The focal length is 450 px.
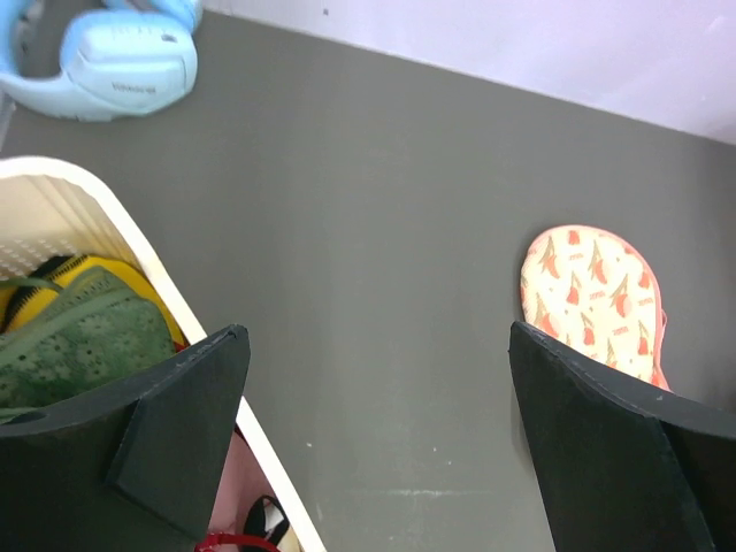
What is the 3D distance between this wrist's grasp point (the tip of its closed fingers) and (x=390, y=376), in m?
0.33

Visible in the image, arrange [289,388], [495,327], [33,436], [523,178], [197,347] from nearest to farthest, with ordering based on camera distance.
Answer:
[33,436] → [197,347] → [289,388] → [495,327] → [523,178]

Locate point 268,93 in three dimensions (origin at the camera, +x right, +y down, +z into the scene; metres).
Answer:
(-0.121, -0.210, 0.513)

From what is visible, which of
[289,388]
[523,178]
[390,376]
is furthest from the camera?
[523,178]

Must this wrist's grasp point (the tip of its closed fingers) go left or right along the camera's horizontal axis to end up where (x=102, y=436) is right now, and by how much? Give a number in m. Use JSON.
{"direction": "left", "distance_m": 0.045}

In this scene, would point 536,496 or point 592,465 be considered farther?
point 536,496

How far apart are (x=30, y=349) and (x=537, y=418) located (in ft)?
0.87

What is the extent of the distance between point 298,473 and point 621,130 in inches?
25.22

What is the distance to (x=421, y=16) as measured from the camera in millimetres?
516

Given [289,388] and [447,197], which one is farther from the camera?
[447,197]

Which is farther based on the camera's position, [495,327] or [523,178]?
[523,178]

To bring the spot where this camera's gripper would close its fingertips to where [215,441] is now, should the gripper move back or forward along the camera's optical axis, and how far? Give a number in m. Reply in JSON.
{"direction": "back", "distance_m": 0.029}

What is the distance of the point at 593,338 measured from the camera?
51.4cm

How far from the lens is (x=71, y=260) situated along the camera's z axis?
346 millimetres

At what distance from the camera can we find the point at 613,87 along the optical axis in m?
0.61

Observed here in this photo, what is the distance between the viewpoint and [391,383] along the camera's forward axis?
0.47 metres

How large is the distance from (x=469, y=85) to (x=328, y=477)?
510 millimetres

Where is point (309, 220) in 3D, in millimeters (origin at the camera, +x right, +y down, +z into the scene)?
(-70, -62, 490)

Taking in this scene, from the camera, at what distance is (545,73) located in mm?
594

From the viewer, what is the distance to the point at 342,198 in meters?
0.51

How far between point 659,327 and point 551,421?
53.1 centimetres

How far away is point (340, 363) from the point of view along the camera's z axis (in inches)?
18.13

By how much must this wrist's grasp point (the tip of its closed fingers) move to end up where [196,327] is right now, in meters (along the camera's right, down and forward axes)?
(-0.114, 0.013, 0.135)

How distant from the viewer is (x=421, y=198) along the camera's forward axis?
536mm

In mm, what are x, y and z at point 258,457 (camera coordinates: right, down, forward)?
(-71, 111, 275)

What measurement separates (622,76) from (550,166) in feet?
0.49

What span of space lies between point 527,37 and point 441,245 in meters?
0.27
